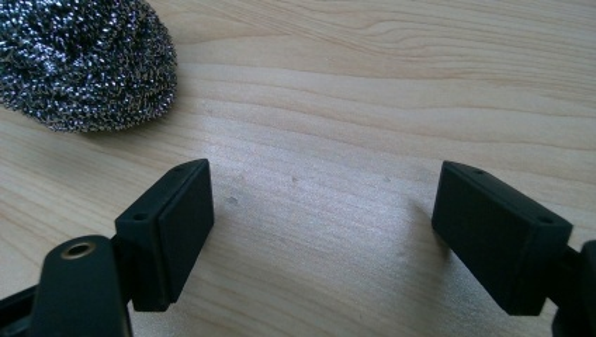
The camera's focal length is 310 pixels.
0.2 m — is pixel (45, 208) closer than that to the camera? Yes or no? yes
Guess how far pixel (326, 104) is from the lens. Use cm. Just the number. 13.0
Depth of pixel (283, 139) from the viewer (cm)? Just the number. 12.2
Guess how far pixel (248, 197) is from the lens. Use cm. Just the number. 11.1
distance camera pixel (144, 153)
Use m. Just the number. 0.119
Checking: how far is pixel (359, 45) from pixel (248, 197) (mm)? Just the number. 91
